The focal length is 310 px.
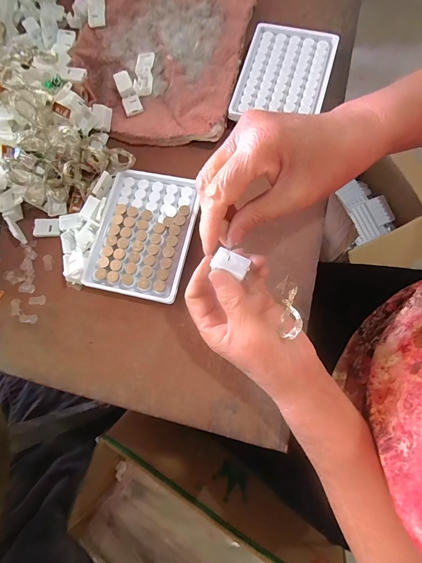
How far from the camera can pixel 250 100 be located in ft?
1.103

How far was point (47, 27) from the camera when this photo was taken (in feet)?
1.336

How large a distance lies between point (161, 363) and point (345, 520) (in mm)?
189

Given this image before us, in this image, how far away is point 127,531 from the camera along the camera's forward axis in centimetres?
63.8

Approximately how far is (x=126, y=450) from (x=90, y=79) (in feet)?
1.704

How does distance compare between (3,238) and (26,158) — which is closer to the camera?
(26,158)

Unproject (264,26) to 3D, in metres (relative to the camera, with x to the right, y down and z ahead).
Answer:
(0.062, -0.295, 0.354)

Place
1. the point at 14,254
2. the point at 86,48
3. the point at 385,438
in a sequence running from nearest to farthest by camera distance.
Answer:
1. the point at 385,438
2. the point at 14,254
3. the point at 86,48

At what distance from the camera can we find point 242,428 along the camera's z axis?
0.265m

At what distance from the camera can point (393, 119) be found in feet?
0.648

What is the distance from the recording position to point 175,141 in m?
0.337

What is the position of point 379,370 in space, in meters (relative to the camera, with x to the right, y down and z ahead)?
(0.153, 0.081, 0.278)

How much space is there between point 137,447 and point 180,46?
56.2 centimetres

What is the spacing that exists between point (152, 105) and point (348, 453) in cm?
38.7

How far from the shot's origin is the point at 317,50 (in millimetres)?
345

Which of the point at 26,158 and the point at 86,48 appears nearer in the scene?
the point at 26,158

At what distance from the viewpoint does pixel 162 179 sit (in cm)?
32.1

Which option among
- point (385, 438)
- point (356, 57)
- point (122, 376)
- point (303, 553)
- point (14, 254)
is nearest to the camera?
point (385, 438)

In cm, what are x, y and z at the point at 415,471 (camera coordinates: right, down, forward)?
(14.0, 13.0, 20.9)

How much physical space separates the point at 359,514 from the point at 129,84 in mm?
460

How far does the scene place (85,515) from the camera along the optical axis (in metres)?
0.609

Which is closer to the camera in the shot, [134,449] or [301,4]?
[301,4]

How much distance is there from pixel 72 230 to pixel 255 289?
7.74 inches
